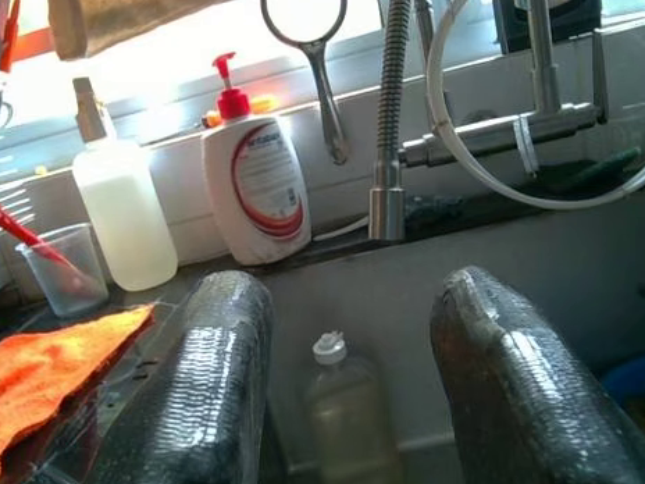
lens-to-spot at pixel x=66, y=241 distance (centimeters): 51.2
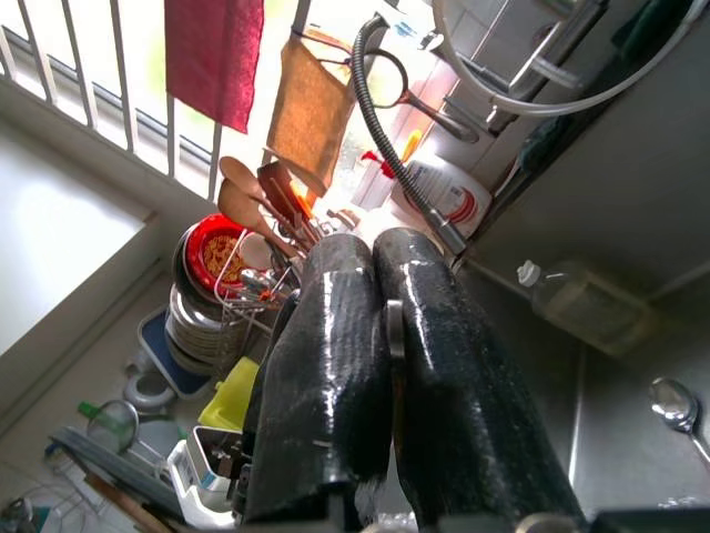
lens-to-spot at pixel x=314, y=58 distance (centimeters): 60.9
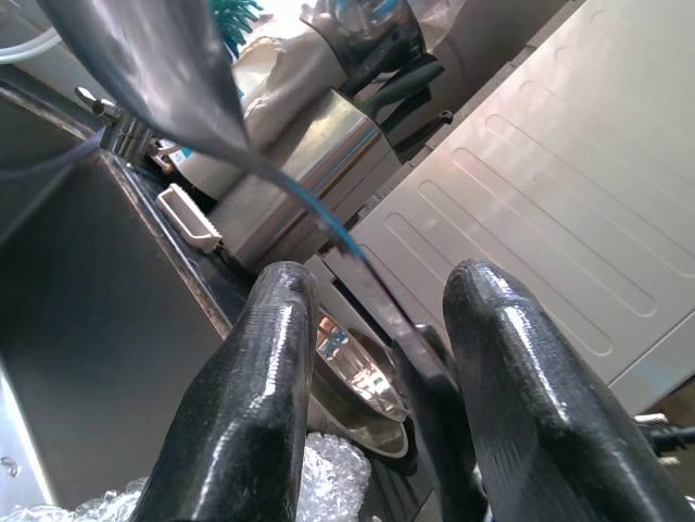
lens-to-spot at pixel x=85, y=394 distance (centimeters): 39.1
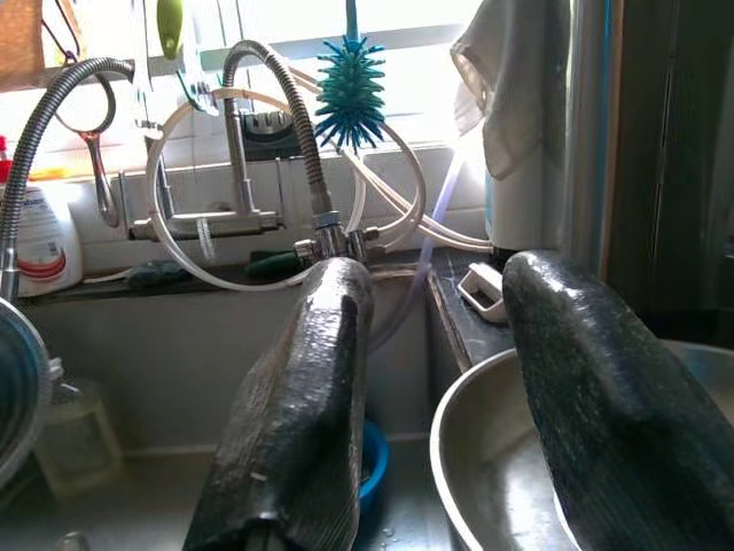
lens-to-spot at pixel x=43, y=287 distance (centimeters): 54.1
